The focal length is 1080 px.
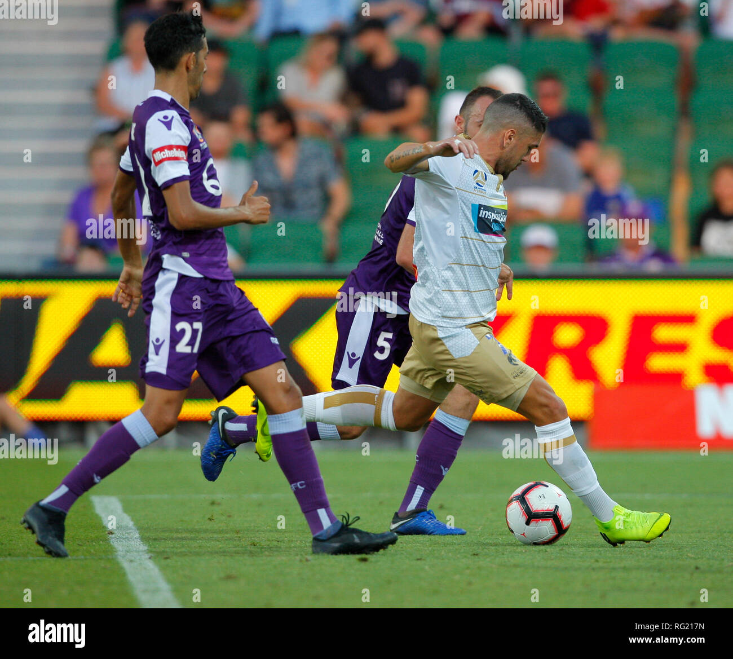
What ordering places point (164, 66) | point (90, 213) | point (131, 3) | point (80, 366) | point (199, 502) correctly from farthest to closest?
point (131, 3), point (90, 213), point (80, 366), point (199, 502), point (164, 66)

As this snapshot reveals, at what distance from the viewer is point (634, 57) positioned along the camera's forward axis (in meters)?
13.5

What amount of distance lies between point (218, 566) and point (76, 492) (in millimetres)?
688

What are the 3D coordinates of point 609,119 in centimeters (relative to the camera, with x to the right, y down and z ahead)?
(298, -257, 1329)

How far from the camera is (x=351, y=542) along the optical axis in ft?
15.5

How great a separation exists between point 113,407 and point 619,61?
25.7 feet

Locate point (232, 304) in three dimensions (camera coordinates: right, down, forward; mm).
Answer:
(-585, -111, 4738)

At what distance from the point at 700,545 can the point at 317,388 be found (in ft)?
15.8

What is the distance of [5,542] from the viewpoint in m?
5.09

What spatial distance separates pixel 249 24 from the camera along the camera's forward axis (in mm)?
13875

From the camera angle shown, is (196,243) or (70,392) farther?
(70,392)

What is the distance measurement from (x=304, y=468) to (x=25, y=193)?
975 cm

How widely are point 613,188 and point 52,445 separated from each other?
6324mm

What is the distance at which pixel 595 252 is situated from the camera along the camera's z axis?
36.6 feet

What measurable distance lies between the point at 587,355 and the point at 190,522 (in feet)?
15.7

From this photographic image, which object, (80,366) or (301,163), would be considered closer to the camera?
(80,366)

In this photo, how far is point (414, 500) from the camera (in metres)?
5.65

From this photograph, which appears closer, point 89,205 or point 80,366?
point 80,366

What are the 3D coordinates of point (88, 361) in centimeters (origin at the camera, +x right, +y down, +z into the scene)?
(-242, 27, 941)

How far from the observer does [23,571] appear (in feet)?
14.2

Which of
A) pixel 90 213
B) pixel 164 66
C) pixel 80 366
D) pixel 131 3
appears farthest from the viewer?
pixel 131 3

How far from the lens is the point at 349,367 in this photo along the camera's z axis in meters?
6.10

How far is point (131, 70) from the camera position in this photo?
41.1 ft
